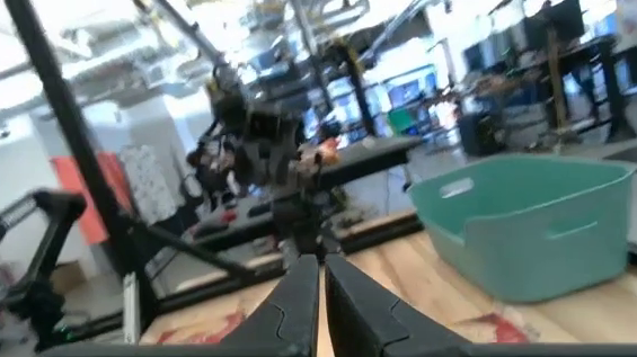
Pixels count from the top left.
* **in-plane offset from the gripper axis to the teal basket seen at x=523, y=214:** right: 232 millimetres, down: 86 millimetres
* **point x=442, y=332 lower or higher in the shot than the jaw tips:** lower
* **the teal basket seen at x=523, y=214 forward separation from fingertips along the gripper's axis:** 254 millimetres
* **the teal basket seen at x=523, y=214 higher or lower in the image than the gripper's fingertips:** higher
